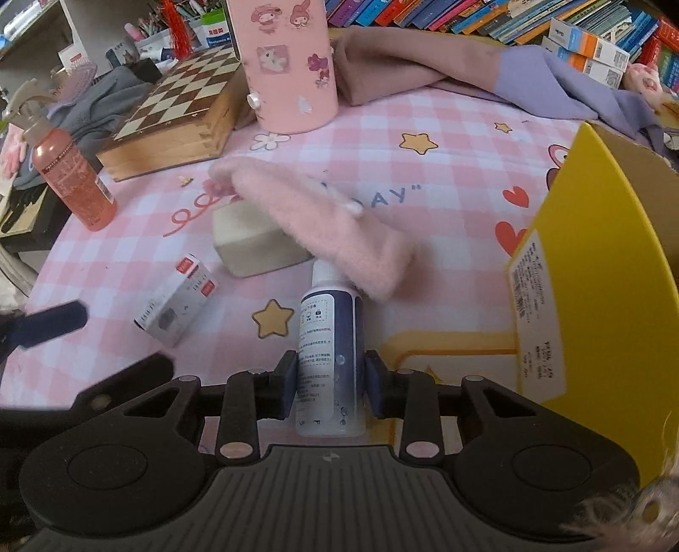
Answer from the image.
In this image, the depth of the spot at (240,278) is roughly 210 mm.
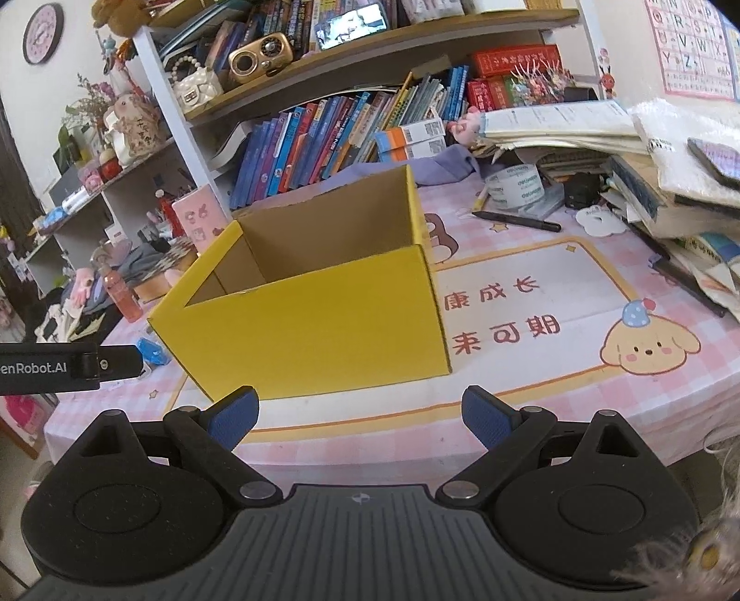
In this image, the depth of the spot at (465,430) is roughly 228 mm.
